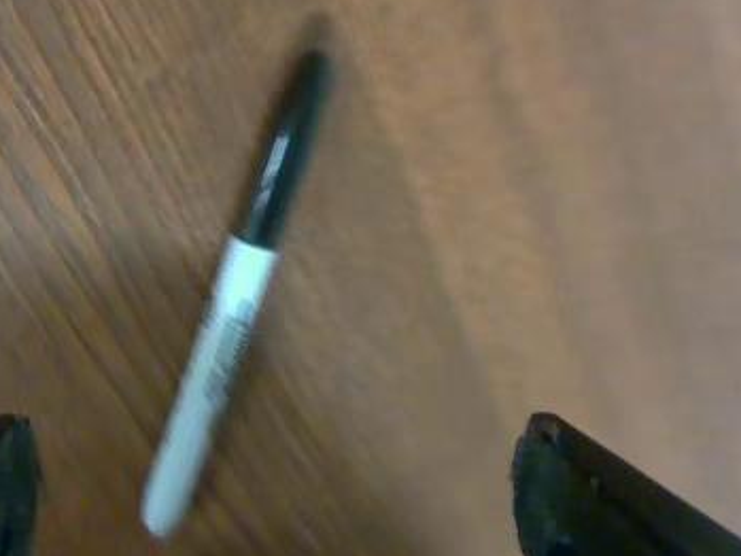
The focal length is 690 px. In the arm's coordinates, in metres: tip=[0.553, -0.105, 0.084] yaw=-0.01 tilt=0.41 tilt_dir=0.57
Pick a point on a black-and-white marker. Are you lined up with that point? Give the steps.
Black-and-white marker: pixel (240, 279)
Where the gripper would land: (161, 250)
Error right in the image: about 0.020 m
Error up in the image: about -0.009 m
Image right, in the arm's axes = (cos(yaw), sin(yaw)) = (cos(-0.01), sin(-0.01)) = (1.000, -0.010)
Image up, in the arm's axes = (-sin(yaw), cos(yaw)) = (0.010, 1.000)
Move = error right * image right + error up * image up = 0.020 * (1.000, -0.010) + (-0.009) * (0.010, 1.000) = (0.020, -0.009) m
New position = tip + move = (0.553, -0.105) + (0.020, -0.009) = (0.573, -0.114) m
Length of the move = sqrt(0.020^2 + (-0.009)^2) = 0.022 m
Lined up (within 0.02 m)? 0.022 >= 0.02, so no
